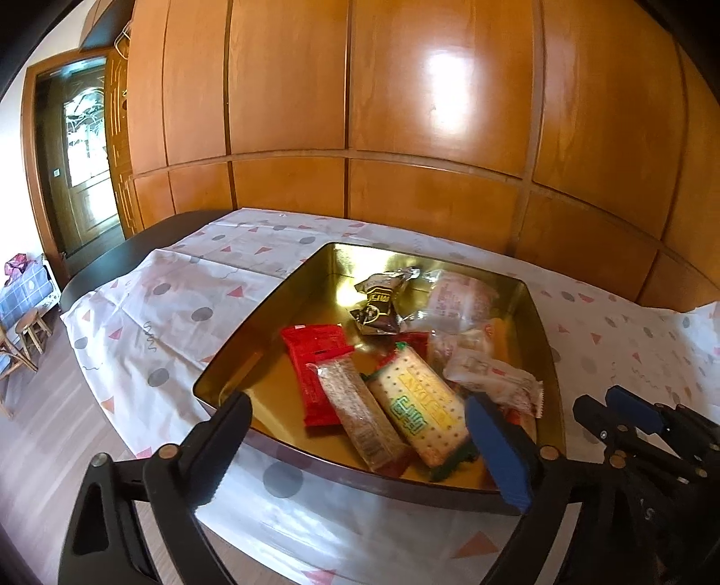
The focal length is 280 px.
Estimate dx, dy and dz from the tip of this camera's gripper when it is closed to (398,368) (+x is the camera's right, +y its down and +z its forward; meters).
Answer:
(0.033, 0.009, 0.082)

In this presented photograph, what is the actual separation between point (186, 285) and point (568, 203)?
2.320 feet

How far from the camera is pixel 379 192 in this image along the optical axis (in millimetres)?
562

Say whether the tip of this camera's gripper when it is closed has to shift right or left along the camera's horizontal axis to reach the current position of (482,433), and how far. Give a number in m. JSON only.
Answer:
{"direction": "right", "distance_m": 0.047}

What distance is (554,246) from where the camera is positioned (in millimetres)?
461

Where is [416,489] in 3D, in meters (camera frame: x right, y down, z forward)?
(0.034, 0.103, 0.134)

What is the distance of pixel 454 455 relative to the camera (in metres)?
0.166

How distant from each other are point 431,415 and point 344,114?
58.8 centimetres

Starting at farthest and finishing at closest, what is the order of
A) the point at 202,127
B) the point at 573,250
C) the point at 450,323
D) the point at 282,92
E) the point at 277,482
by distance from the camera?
the point at 202,127 > the point at 282,92 > the point at 573,250 > the point at 450,323 > the point at 277,482

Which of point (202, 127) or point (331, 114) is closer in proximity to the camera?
point (331, 114)

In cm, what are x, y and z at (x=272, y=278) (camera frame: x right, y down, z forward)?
(-12.6, -5.0, 39.4)

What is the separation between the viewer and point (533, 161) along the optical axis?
1.285 feet

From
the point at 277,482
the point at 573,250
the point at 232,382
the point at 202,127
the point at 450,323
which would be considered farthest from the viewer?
the point at 202,127

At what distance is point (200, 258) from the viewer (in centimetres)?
44.6

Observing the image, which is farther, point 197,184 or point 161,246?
point 197,184

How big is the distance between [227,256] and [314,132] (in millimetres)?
346

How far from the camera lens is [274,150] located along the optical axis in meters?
0.589

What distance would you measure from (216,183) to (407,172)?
0.593 meters

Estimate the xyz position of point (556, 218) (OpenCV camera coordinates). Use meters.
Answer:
(0.403, -0.191, 0.428)

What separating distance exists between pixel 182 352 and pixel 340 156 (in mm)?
510

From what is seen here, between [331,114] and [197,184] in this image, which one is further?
[197,184]

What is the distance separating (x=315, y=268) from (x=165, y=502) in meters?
0.323

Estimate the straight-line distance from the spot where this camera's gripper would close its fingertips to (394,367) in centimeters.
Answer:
8.9

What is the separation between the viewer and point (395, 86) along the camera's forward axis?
40.9 cm

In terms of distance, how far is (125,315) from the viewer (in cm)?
30.2

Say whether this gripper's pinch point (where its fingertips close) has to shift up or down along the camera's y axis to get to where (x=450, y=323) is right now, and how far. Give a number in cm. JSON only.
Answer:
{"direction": "up", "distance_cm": 2.4}

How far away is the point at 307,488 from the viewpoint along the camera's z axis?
6.65 inches
